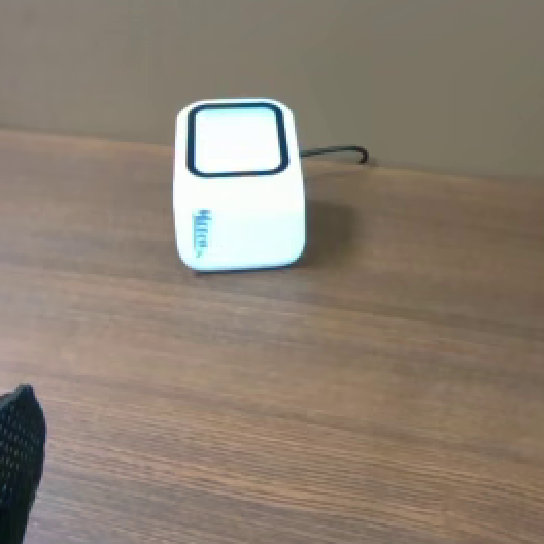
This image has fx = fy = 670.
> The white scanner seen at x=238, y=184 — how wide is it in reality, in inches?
3.4
